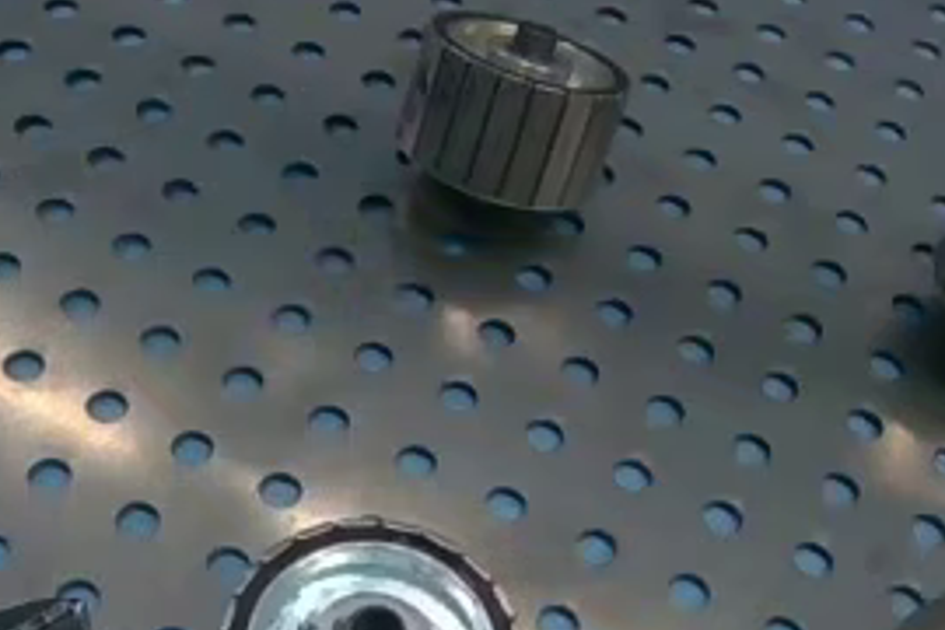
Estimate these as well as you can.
Query: What's the minimum gripper opening that fits around the metal roller @ 512,110 in inches? Just the number.
Result: 1.4
